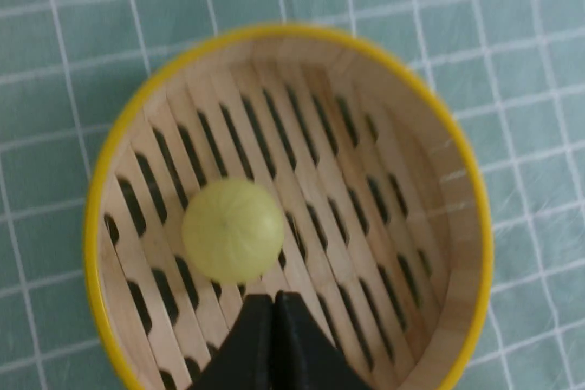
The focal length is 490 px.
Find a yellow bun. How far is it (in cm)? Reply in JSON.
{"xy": [232, 231], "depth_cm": 25.0}
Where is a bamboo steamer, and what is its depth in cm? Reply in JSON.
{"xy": [454, 178], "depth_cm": 28.9}
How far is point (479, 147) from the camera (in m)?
0.33
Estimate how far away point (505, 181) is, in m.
0.33
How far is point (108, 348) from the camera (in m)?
0.22
